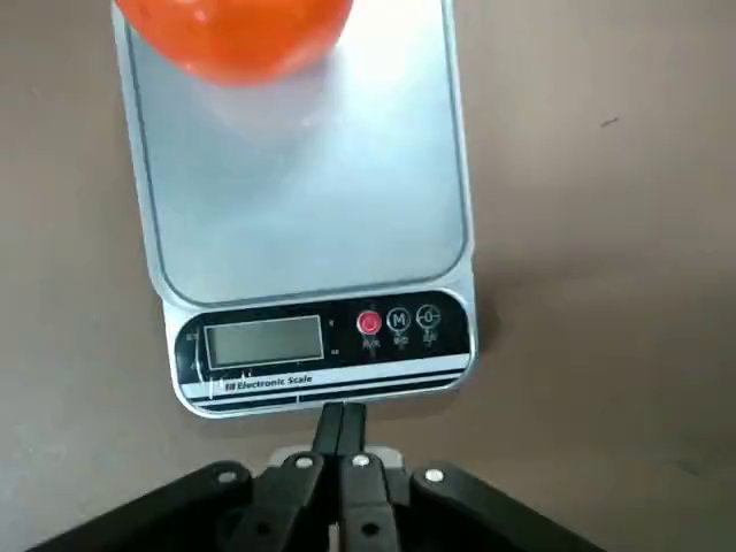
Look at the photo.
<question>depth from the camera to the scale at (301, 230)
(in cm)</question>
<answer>19.7 cm.</answer>
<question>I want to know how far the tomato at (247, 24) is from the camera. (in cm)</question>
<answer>13.5 cm.</answer>
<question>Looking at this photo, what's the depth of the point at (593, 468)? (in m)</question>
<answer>0.253 m.</answer>
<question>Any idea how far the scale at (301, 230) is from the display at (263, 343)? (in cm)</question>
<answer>5.8 cm.</answer>
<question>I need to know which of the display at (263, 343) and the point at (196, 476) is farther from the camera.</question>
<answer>The display at (263, 343).</answer>
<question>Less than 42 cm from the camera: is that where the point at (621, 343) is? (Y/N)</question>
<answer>Y.</answer>
